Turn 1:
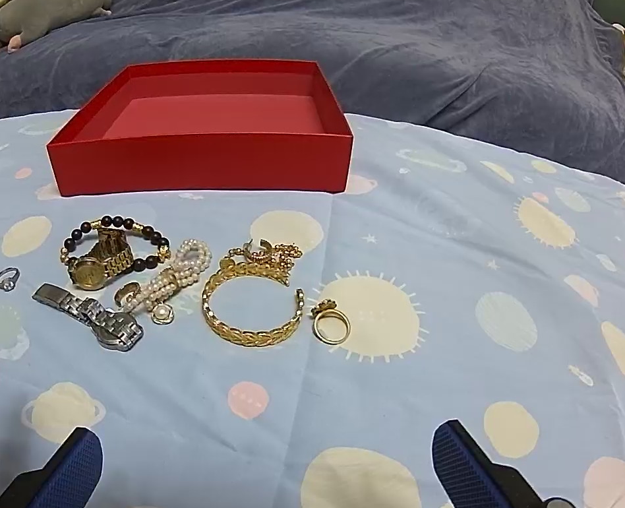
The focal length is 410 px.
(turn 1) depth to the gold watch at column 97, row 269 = 21 cm.
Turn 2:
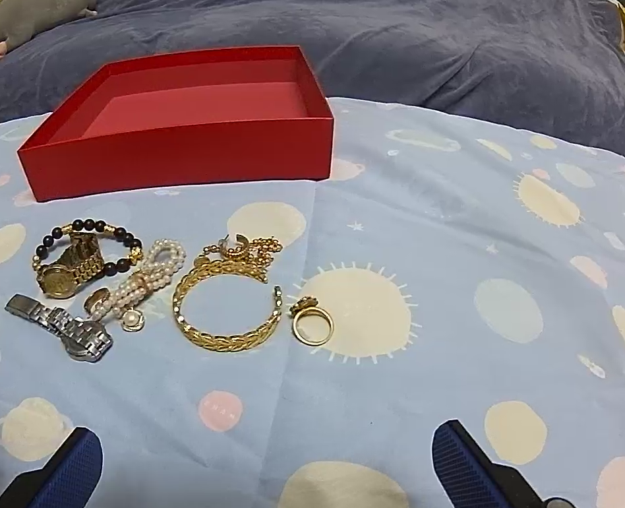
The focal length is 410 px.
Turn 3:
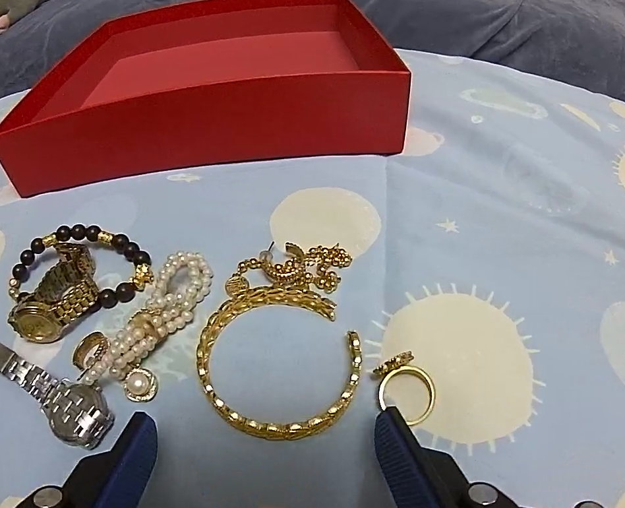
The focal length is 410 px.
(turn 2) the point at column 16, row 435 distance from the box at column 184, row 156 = 21 cm.
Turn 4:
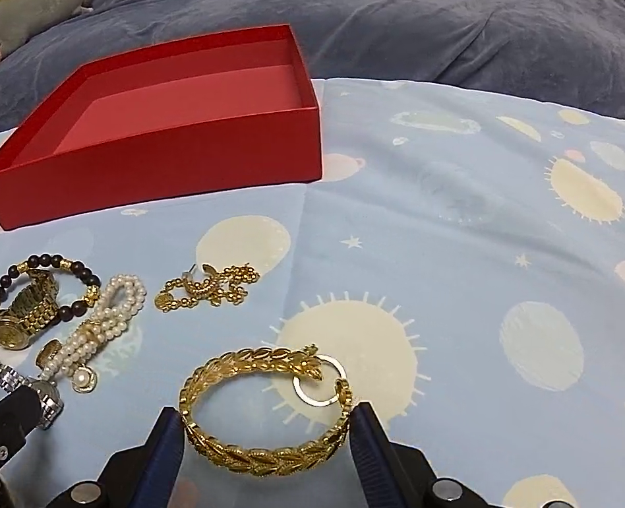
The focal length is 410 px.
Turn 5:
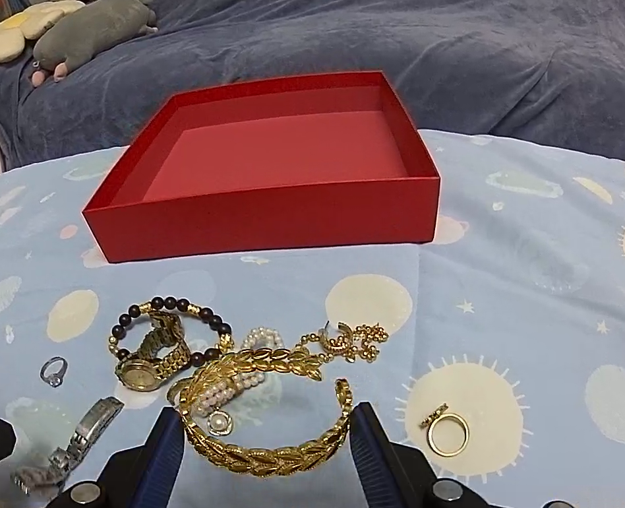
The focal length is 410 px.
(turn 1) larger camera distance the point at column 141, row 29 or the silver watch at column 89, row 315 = The point at column 141, row 29.
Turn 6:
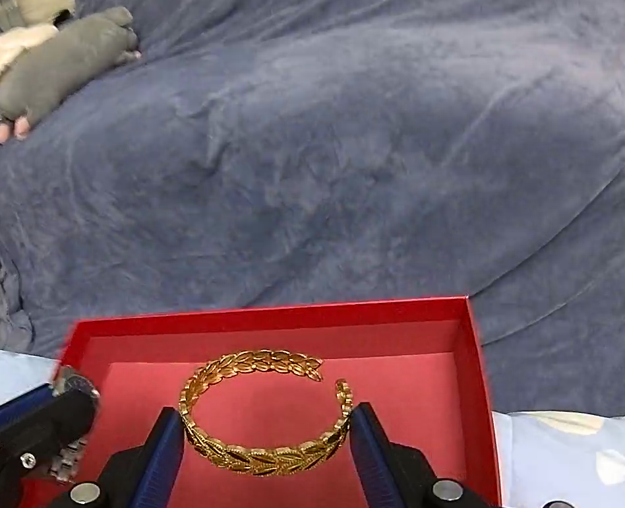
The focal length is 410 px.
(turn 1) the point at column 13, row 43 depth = 81 cm.
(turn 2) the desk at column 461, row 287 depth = 23 cm.
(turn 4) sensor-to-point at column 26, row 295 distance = 18 cm.
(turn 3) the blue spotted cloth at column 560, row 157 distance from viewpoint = 22 cm.
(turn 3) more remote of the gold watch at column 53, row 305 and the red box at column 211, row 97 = The red box.
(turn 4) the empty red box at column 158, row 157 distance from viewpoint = 22 cm.
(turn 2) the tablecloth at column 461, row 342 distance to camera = 20 cm.
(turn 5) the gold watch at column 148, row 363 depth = 19 cm.
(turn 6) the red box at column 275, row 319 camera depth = 22 cm.
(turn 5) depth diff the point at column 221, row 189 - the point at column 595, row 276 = 11 cm.
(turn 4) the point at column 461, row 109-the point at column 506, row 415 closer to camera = The point at column 506, row 415.
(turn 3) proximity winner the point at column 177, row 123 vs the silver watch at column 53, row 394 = The silver watch at column 53, row 394.
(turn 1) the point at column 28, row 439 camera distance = 14 cm.
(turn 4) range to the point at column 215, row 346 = 17 cm.
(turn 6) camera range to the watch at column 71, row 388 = 13 cm.
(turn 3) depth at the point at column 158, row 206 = 19 cm.
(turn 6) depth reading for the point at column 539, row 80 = 49 cm.
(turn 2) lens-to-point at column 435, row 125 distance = 39 cm.
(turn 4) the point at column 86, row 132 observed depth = 34 cm.
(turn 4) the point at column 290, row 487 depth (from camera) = 12 cm.
